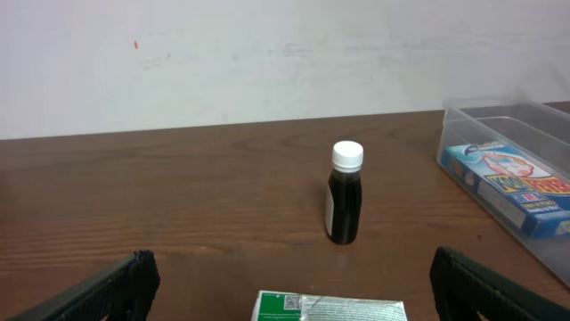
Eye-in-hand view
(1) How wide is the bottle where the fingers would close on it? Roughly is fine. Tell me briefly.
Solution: The real width of the bottle is roughly 34mm.
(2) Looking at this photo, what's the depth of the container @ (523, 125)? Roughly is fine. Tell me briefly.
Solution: The container @ (523, 125) appears at a camera distance of 410mm.
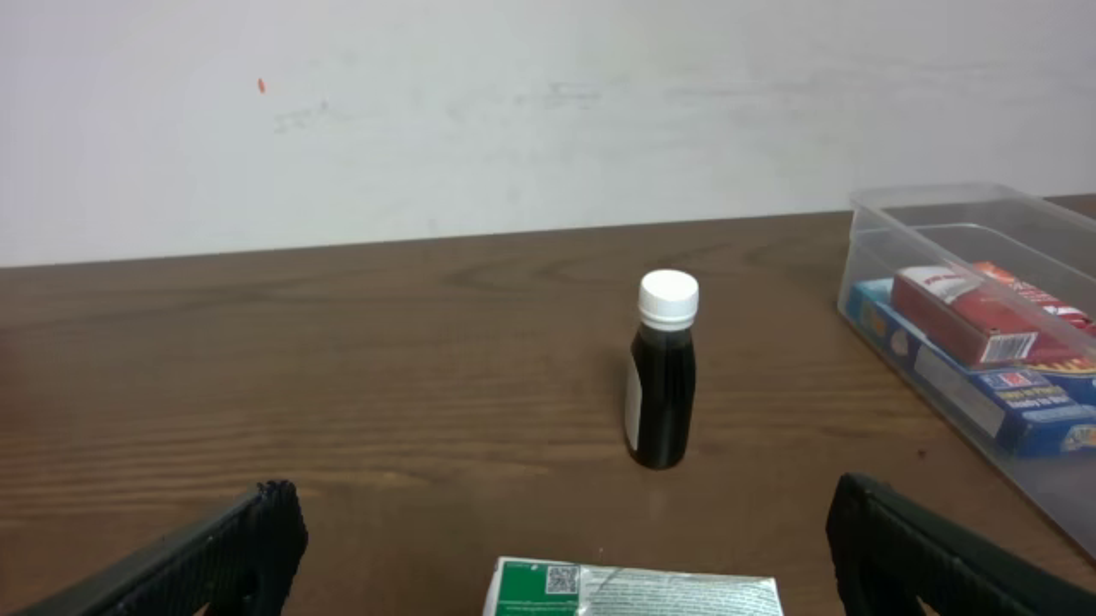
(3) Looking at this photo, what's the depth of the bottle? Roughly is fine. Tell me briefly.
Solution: The bottle appears at a camera distance of 290mm.
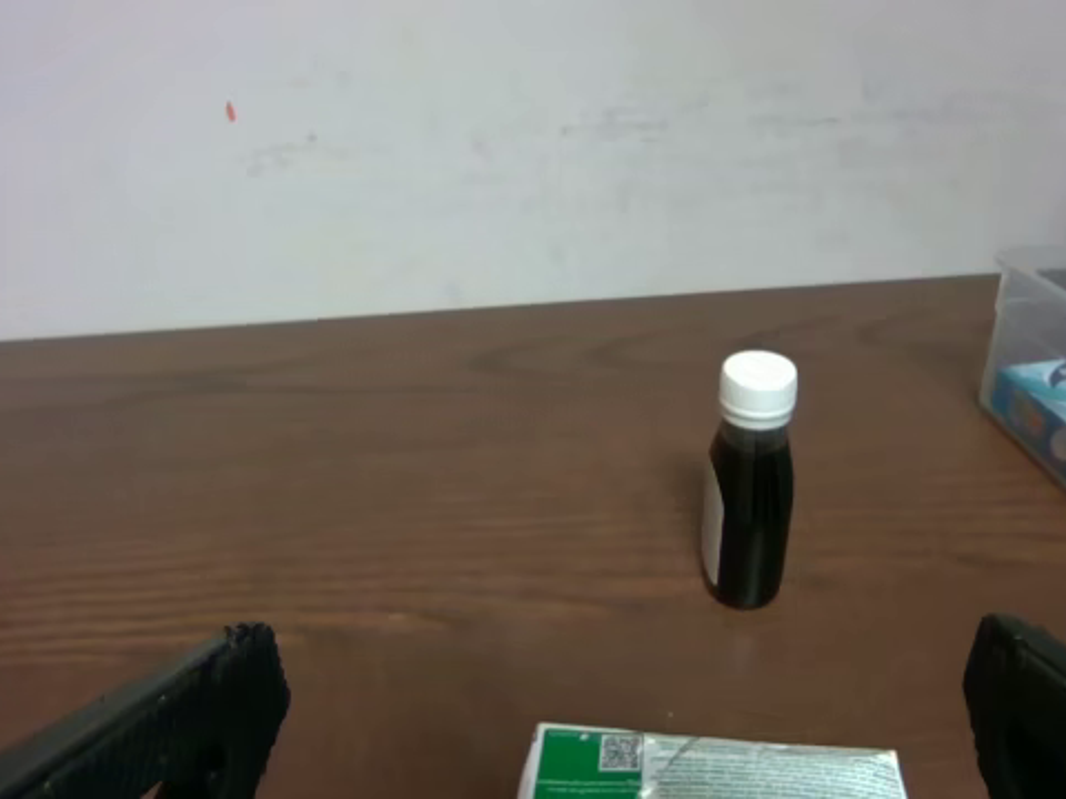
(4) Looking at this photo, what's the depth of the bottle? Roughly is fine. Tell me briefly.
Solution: The bottle appears at a camera distance of 288mm.
